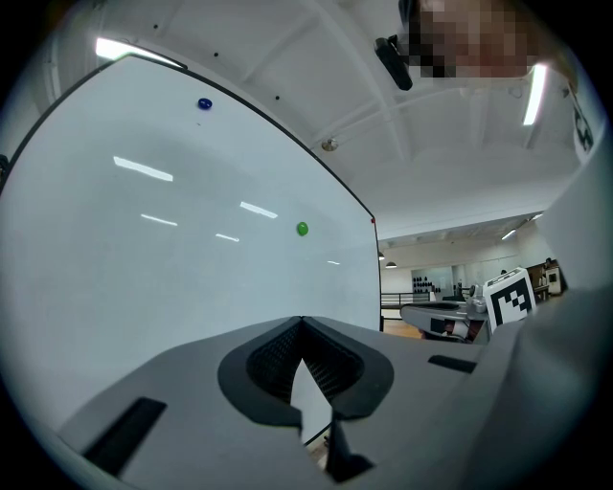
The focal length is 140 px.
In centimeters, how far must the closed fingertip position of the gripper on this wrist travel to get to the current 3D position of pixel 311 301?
21.6

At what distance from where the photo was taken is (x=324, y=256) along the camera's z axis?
0.38m

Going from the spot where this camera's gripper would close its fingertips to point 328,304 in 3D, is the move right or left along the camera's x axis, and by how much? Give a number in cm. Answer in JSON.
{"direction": "right", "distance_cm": 4.5}

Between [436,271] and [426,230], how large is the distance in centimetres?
335.3

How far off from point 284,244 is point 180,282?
18.9 cm

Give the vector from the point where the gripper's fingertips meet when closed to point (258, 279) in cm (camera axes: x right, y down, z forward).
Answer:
(-8.9, 0.2, 11.8)

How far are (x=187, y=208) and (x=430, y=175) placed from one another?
3428 mm

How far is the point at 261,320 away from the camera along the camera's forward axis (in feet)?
0.71

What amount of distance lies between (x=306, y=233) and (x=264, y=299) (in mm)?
174

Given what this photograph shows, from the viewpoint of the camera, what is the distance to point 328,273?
0.38 m

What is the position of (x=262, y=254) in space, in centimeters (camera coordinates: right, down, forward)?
(-7.8, 1.3, 24.5)

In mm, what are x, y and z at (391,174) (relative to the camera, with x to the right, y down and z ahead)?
(1752, -1508, 2597)

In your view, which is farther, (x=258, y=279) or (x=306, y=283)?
(x=306, y=283)

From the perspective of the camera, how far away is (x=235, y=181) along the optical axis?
0.22 metres

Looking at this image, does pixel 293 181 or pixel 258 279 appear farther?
pixel 293 181

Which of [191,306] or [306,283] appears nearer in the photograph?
[191,306]

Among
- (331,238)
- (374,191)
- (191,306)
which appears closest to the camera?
(191,306)

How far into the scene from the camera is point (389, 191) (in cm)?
266.7

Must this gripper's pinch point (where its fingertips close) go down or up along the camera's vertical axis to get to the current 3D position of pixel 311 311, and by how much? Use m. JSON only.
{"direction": "down", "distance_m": 0.093}

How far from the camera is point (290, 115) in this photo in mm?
1829

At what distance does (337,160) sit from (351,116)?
92.2cm

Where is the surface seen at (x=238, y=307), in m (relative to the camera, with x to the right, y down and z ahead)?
(-0.103, 0.091, 0.192)

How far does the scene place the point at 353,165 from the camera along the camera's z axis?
2721mm

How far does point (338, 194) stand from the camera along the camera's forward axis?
0.54 meters

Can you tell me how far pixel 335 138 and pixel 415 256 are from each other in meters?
4.74

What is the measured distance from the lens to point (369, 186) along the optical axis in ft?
9.69

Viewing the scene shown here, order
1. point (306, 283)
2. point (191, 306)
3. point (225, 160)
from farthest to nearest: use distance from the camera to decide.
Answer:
point (306, 283)
point (225, 160)
point (191, 306)
